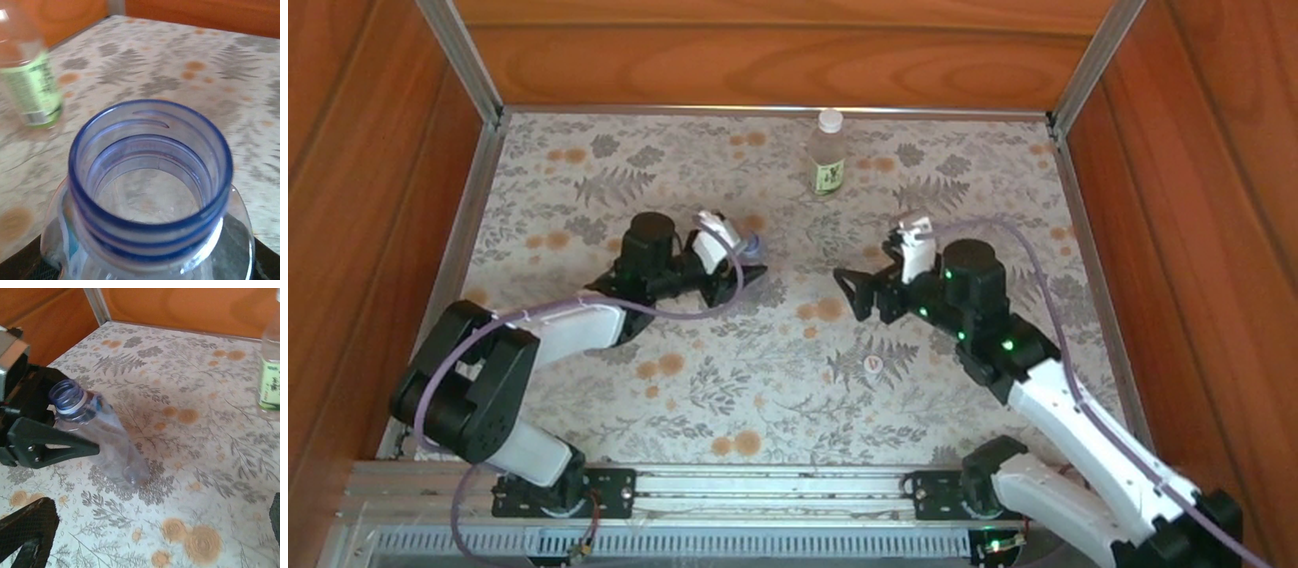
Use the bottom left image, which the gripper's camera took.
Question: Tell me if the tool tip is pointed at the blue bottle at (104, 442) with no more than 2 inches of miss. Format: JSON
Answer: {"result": false}

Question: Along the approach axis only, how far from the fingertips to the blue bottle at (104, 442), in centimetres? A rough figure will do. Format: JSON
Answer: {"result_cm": 14}

